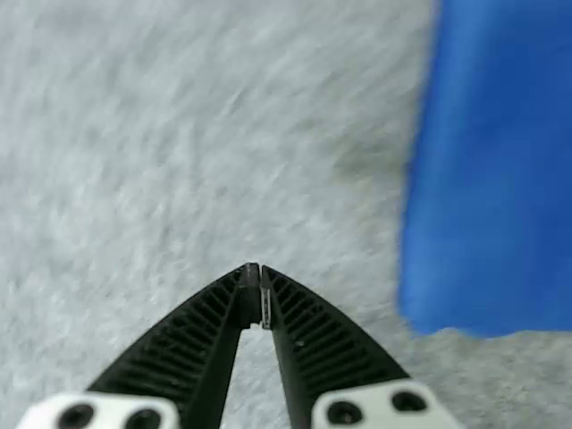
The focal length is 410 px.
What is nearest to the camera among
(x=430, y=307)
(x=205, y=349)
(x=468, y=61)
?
(x=205, y=349)

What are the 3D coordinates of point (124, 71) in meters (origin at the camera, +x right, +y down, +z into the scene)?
(-0.059, -0.055, 0.161)

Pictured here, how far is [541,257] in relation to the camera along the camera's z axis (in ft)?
0.583

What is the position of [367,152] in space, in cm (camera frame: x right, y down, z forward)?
(3.8, -2.4, 16.7)

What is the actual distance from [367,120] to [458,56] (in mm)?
40

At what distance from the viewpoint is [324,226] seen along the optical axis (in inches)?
6.97

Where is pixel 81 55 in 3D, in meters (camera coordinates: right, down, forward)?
(-0.076, -0.060, 0.160)

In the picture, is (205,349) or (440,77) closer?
(205,349)

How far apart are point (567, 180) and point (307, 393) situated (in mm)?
149

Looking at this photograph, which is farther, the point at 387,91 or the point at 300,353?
the point at 387,91

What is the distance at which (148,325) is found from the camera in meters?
0.194

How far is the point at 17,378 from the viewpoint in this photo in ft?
0.673

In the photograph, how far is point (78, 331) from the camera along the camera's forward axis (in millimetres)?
196

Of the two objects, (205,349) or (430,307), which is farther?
(430,307)

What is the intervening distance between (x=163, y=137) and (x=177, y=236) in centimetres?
4.4

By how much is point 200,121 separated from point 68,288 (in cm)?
10.1

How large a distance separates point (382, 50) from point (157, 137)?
9.5cm

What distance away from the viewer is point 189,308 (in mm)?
105

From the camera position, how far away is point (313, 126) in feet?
0.542

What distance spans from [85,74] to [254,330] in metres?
0.132

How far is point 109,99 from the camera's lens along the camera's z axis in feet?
0.541

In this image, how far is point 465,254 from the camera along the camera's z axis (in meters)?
0.177

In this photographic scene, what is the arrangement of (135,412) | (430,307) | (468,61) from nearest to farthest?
1. (135,412)
2. (468,61)
3. (430,307)
